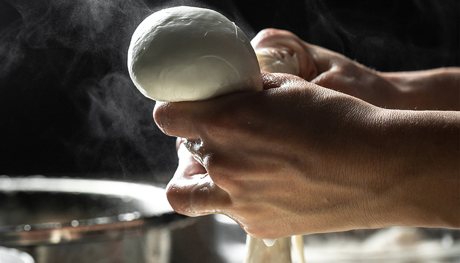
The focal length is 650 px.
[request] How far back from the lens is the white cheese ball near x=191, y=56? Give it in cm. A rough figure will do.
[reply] From the lens, the white cheese ball near x=191, y=56 is about 34 cm away.
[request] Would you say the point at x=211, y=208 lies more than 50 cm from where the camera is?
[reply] no
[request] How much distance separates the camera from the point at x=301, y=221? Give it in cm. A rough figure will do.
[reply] In this image, the depth of the point at x=301, y=221 is roughly 37 cm.
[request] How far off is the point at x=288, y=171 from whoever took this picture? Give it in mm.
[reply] The range from the camera to the point at x=288, y=171 is 351 mm.
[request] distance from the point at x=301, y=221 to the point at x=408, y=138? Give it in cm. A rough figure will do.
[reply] The distance from the point at x=301, y=221 to the point at x=408, y=138 is 8 cm.
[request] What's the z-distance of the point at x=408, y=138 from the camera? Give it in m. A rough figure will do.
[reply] The depth of the point at x=408, y=138 is 0.33 m.
